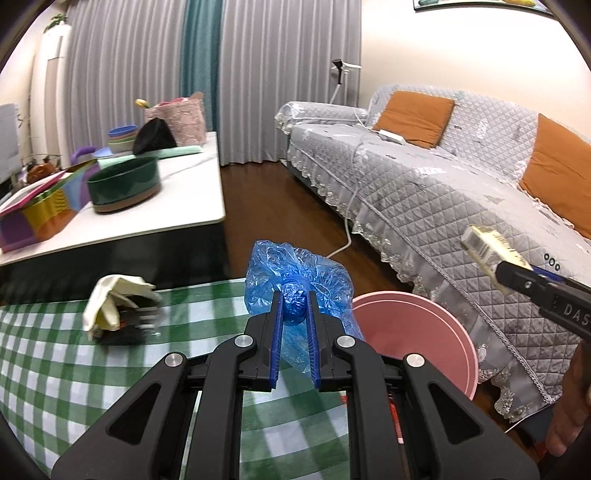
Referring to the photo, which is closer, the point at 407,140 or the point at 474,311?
the point at 474,311

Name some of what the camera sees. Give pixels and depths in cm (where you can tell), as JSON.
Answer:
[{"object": "dark green bowl", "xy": [125, 184], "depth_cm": 26.4}, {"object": "white low table", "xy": [177, 206], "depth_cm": 29.1}, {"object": "colourful box", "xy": [40, 215]}, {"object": "crumpled blue plastic cover", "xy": [295, 273], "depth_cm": 14.7}, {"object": "crumpled cream wrapper", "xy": [114, 307], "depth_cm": 17.8}, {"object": "pink bin", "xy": [418, 332], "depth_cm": 34.6}]

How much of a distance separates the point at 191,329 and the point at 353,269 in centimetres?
69.5

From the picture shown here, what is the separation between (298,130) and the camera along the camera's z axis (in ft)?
4.482

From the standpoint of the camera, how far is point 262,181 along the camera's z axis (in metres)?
1.637

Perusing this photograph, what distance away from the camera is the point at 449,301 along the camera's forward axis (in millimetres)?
501

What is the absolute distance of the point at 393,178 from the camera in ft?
2.153

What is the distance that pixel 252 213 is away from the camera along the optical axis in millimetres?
1204

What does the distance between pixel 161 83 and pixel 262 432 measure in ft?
7.285

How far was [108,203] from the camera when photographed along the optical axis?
26.0 centimetres

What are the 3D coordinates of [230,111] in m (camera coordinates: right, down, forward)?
(-0.580, -1.148, 1.725)

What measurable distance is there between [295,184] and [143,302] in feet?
4.790

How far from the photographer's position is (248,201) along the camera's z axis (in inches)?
52.53

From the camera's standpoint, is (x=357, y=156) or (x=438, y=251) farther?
(x=357, y=156)

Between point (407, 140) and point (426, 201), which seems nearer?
point (426, 201)

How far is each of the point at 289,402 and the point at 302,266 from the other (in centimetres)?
13.7

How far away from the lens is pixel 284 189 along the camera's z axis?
1526mm

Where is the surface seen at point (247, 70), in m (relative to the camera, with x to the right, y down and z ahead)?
(-0.426, -1.497, 1.559)
